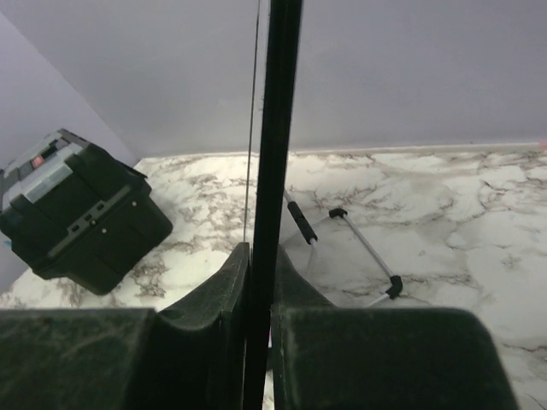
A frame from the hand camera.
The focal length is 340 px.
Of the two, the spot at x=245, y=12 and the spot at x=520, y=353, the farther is the spot at x=245, y=12.
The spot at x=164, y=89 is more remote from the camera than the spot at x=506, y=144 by 12.1 inches.
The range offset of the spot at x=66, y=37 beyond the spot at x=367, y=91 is 11.2 inches.
